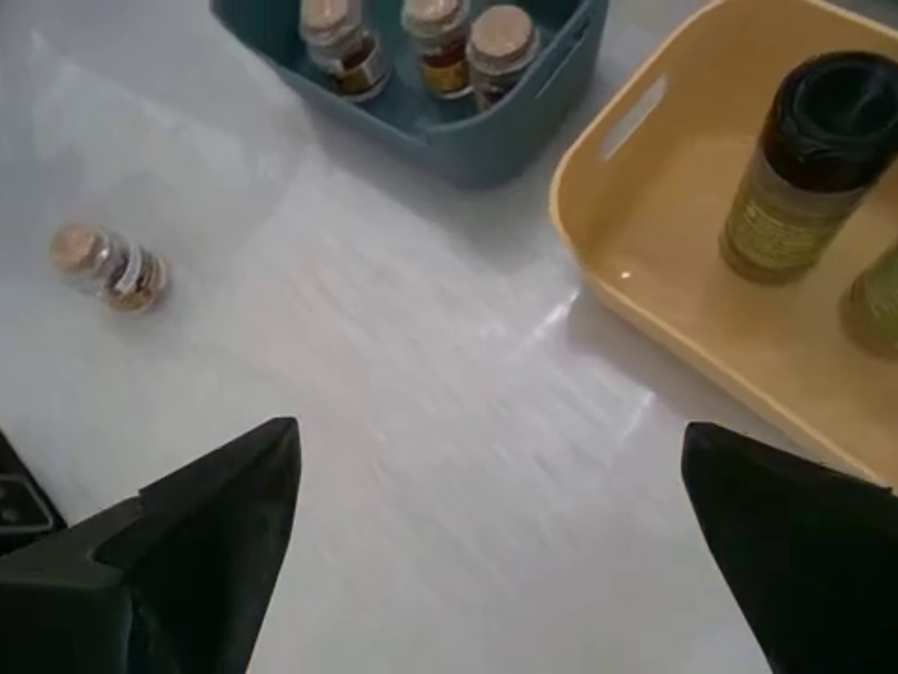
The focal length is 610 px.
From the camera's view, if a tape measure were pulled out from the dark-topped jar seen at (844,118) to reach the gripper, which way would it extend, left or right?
Left

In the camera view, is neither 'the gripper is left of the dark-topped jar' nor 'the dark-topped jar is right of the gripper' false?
Yes

